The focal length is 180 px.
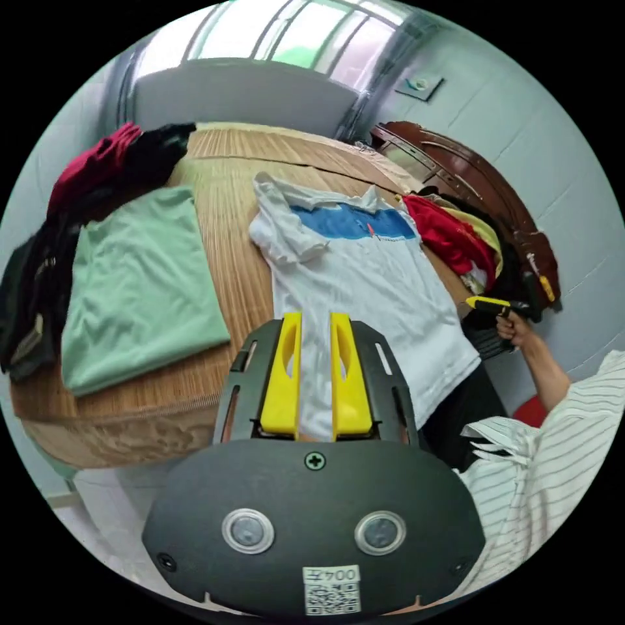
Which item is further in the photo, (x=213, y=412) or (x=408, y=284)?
(x=408, y=284)

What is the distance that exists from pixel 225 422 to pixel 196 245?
39.4cm

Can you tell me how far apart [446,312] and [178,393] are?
70.5cm

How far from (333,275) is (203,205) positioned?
40.9 centimetres

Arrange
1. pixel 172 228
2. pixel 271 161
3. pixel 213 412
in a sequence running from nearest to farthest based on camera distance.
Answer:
pixel 213 412
pixel 172 228
pixel 271 161

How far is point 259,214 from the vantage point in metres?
0.420

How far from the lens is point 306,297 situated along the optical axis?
1.192 ft

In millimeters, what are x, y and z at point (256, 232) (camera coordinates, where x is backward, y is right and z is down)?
(-370, -133, -190)

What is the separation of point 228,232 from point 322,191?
1.386 ft

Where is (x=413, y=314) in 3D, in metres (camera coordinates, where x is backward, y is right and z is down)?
(-0.446, 0.259, -0.008)

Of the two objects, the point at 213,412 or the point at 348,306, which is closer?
the point at 213,412

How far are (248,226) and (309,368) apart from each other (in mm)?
368

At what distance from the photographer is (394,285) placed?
47.2 cm

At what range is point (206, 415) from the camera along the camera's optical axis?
229 mm

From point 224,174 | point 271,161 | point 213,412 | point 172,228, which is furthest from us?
point 271,161

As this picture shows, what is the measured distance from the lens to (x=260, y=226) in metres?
0.376

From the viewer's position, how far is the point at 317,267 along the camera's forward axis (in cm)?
40.7

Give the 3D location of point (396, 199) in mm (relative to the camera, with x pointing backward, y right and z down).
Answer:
(-948, 509, -744)

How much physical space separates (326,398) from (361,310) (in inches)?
7.89

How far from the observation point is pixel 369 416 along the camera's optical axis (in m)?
0.064

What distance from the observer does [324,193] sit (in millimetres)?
601

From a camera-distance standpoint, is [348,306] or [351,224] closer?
[348,306]

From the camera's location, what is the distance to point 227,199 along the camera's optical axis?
0.433 metres
